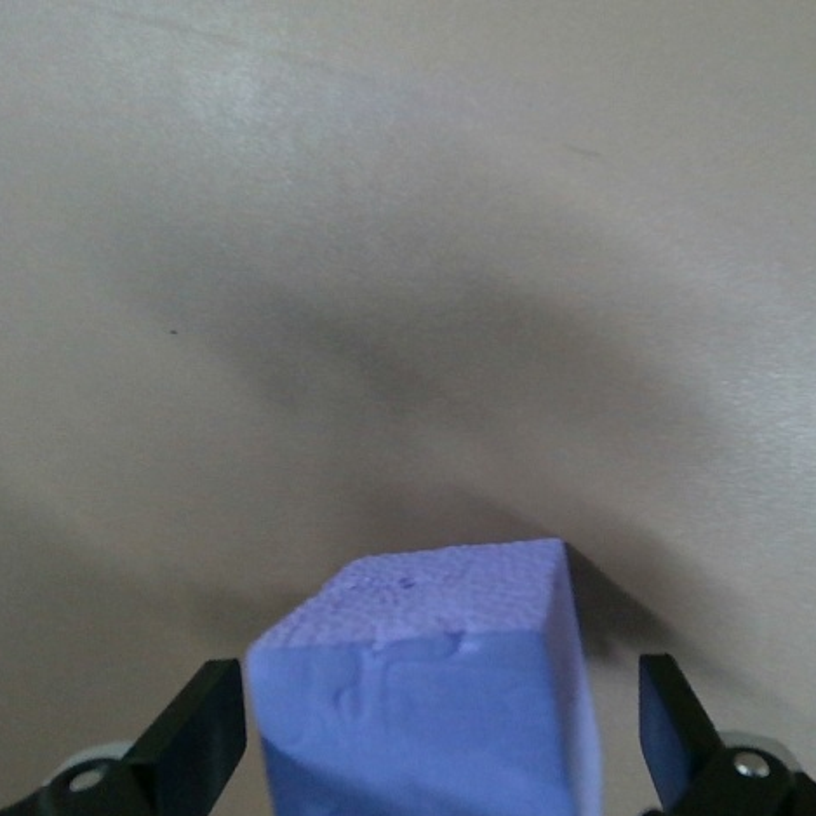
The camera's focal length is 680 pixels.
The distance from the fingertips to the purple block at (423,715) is 0.049 metres.
